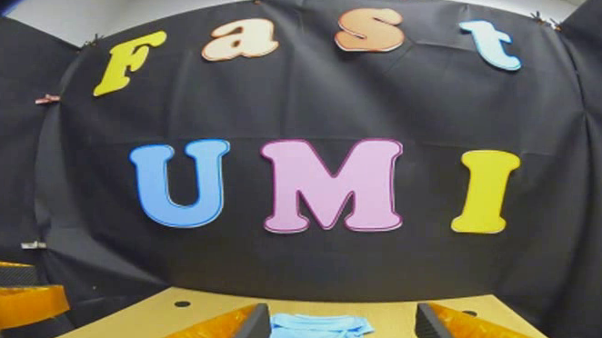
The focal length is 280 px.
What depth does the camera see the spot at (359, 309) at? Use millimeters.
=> ~700 mm
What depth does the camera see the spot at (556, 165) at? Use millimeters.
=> ~564 mm
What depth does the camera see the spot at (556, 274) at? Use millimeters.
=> ~573 mm
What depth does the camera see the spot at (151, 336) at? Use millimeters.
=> ~517 mm
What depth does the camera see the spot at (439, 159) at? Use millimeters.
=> ~647 mm
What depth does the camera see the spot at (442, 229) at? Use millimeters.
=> ~671 mm
